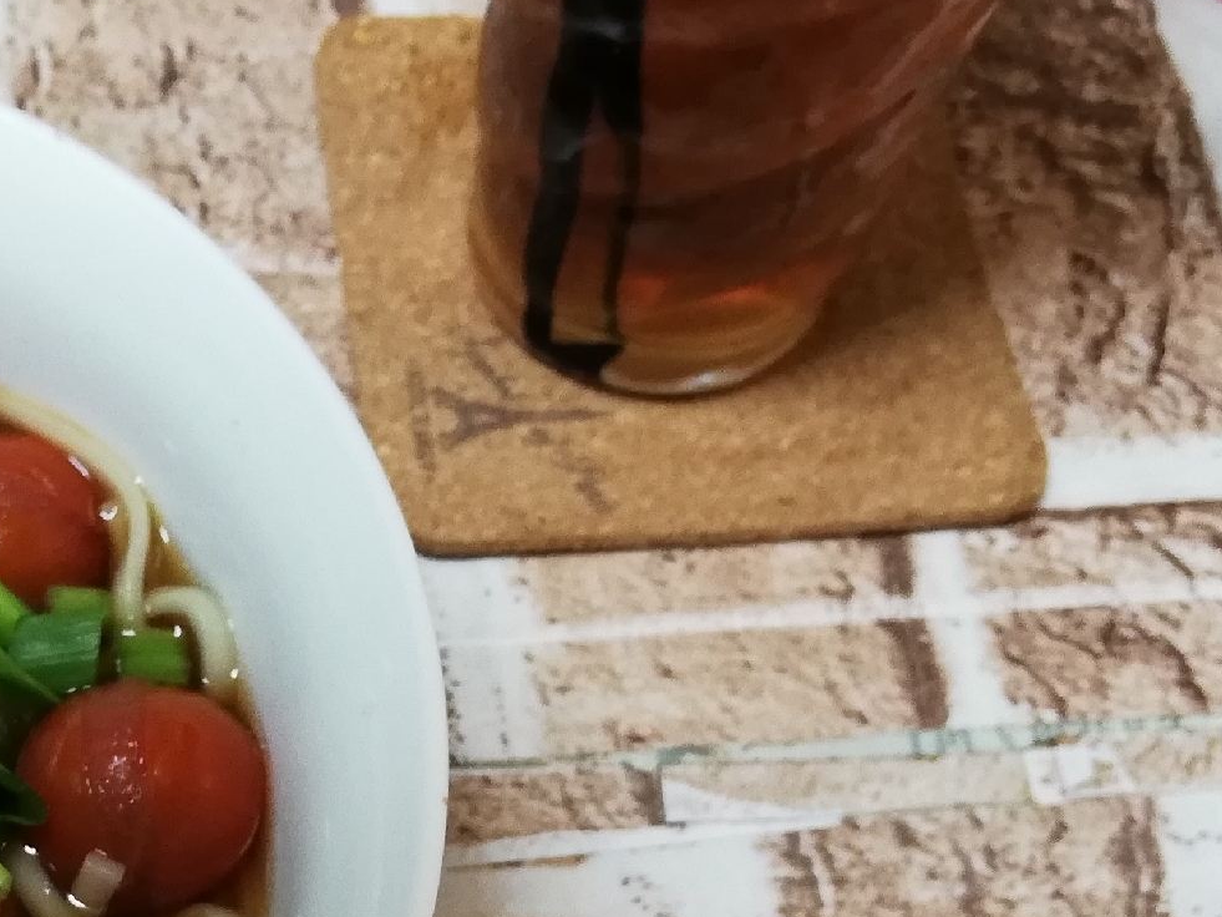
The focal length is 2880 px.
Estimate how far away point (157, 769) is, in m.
0.33
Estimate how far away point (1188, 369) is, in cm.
39.8
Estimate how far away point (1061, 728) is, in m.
0.37
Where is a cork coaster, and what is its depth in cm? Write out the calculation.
Location: (648, 460)
Edge pixels: (344, 261), (1042, 485)
Size in pixels = sqrt((1042 - 344)^2 + (485 - 261)^2) = 733 px
Real size ≈ 9.9 cm
Distance from the camera = focal length * real size / size in pixels = 2880 * 9.9 / 733 = 38.9 cm
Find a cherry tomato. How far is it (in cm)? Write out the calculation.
Location: (146, 789)
Edge pixels: (26, 739), (254, 836)
Size in pixels = sqrt((254 - 26)^2 + (836 - 739)^2) = 248 px
Real size ≈ 2.9 cm
Distance from the camera = focal length * real size / size in pixels = 2880 * 2.9 / 248 = 33.7 cm
